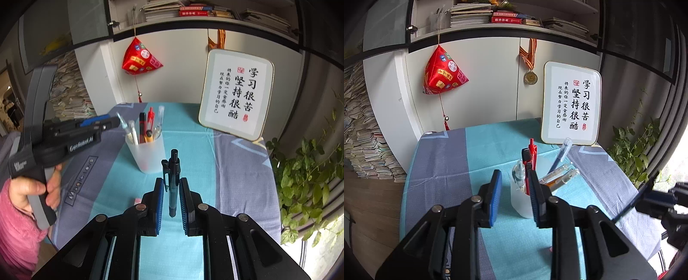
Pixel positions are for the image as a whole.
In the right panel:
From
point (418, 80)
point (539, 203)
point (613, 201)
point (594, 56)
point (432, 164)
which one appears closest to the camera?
point (539, 203)

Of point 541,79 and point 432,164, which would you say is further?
point 541,79

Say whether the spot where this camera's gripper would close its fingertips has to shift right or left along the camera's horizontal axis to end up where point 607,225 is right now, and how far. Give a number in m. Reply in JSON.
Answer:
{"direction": "right", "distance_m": 0.050}

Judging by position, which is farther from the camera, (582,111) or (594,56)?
(594,56)

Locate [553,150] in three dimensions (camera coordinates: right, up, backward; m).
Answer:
(0.102, -0.028, -0.355)

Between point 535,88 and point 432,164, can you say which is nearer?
point 432,164

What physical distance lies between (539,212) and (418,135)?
714 millimetres

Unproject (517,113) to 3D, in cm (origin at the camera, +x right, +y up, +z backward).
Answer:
(0.3, 14.5, -69.2)

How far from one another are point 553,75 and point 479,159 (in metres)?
0.304

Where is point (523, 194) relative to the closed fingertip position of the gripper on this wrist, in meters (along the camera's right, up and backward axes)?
(0.009, -0.035, -0.029)

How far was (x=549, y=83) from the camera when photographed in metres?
0.335

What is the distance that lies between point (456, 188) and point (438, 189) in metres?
0.042

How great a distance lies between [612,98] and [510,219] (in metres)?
0.873

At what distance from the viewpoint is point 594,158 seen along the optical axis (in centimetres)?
33.9

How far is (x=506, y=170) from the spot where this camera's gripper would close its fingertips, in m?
0.174

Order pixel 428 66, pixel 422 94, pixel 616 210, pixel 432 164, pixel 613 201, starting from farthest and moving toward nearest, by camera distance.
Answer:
1. pixel 422 94
2. pixel 428 66
3. pixel 432 164
4. pixel 613 201
5. pixel 616 210

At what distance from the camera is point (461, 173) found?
0.926 feet

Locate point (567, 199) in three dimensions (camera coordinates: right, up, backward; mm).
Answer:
(107, -124, -243)

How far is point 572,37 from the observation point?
49.7cm

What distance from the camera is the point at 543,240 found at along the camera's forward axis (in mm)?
178

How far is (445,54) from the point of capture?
0.365 metres

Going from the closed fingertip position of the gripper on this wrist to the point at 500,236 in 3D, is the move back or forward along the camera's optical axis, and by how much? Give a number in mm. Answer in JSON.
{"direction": "forward", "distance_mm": 53}

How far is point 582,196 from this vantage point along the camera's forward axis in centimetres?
24.7

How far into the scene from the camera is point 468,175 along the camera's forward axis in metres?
0.280

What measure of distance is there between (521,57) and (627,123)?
691 mm

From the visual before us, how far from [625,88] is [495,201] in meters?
0.874

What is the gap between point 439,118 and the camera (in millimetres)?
575
